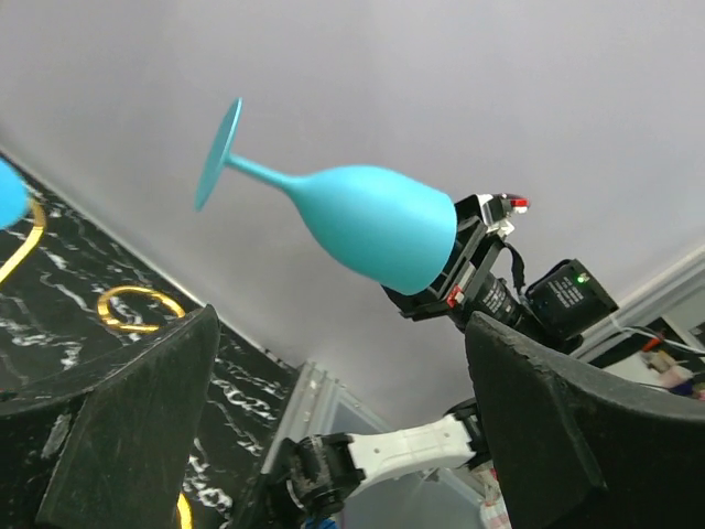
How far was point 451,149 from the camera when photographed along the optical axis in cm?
61.3

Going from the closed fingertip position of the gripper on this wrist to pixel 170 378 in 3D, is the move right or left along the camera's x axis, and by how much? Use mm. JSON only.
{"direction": "left", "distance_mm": 42}

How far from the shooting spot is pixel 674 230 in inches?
24.49

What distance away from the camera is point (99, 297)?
0.627 meters

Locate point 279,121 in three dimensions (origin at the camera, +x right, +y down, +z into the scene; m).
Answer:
(-0.096, -0.214, 0.632)

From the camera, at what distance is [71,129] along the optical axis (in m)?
0.704

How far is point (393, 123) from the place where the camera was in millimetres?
607

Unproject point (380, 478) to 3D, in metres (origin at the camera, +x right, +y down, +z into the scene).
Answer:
(0.045, 0.266, 0.540)

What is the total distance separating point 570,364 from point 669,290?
68.9cm

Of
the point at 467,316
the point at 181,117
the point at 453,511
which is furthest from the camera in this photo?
the point at 453,511

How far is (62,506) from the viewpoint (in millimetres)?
70

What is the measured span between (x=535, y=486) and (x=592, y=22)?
605 millimetres

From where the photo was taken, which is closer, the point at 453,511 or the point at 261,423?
the point at 261,423

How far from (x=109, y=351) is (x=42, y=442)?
0.589 m

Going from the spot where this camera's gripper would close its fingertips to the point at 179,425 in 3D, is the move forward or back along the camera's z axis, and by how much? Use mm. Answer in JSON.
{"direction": "back", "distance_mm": 35}

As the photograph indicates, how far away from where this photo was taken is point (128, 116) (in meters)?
0.674

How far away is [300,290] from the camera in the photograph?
2.509 feet

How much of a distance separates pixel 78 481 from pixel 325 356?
77.2 centimetres

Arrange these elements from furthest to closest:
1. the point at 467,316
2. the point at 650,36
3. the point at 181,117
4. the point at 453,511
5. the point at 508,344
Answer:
1. the point at 453,511
2. the point at 181,117
3. the point at 650,36
4. the point at 467,316
5. the point at 508,344

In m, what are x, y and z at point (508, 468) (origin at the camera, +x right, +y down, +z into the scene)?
(0.041, 0.050, 0.107)

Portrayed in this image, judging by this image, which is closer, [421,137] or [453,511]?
[421,137]

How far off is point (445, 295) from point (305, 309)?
0.464 m

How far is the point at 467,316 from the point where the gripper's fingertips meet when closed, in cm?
25.3

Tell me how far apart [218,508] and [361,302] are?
0.379 m

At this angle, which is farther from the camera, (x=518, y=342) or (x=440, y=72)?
(x=440, y=72)

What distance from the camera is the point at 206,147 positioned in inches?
26.44

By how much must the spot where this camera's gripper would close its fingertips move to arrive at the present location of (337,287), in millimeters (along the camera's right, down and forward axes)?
(-10, 15, 600)
